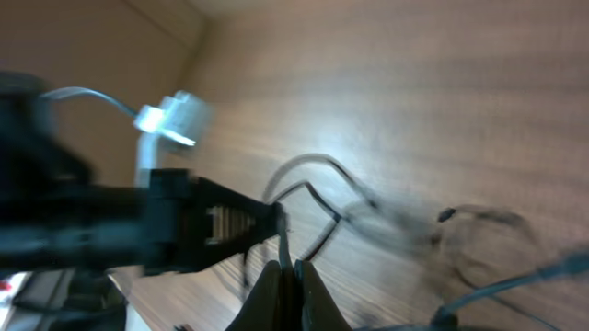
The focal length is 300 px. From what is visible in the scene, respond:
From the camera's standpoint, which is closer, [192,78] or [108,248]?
[108,248]

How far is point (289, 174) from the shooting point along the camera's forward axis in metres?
0.523

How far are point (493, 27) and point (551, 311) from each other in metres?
0.339

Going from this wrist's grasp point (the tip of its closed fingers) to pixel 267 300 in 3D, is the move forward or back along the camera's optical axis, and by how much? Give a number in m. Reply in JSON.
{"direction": "back", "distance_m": 0.029}

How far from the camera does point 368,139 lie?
0.451 m

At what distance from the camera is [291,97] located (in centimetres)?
58.1

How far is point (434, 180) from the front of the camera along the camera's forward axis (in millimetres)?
377

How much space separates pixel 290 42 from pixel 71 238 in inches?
22.05

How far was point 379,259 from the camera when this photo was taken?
1.272ft

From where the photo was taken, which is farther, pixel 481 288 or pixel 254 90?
pixel 254 90

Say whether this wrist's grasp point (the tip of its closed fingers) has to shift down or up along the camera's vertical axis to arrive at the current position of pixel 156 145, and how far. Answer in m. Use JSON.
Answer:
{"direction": "up", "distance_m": 0.050}

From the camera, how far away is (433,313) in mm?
334

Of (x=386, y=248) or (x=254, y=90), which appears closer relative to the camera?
(x=386, y=248)

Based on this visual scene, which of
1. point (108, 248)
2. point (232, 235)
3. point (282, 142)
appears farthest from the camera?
point (282, 142)

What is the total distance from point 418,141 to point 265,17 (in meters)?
0.510

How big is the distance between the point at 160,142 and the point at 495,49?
415 mm

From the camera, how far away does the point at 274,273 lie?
7.9 cm

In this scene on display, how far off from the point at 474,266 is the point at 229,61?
0.674m

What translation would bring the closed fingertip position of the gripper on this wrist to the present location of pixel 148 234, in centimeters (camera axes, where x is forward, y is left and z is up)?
(8.7, 8.7, -0.8)

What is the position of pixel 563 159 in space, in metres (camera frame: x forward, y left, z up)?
(0.307, -0.283, 0.006)

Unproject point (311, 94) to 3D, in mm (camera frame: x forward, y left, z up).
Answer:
(551, -37, 131)

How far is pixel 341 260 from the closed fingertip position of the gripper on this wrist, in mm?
345

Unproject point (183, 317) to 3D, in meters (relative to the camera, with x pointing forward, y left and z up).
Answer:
(0.574, 0.209, -0.296)

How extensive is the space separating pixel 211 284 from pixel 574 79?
60.5cm

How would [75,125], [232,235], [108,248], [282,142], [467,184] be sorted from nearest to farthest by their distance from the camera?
1. [108,248]
2. [232,235]
3. [467,184]
4. [282,142]
5. [75,125]

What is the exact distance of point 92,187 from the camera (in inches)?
8.01

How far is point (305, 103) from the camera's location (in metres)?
0.554
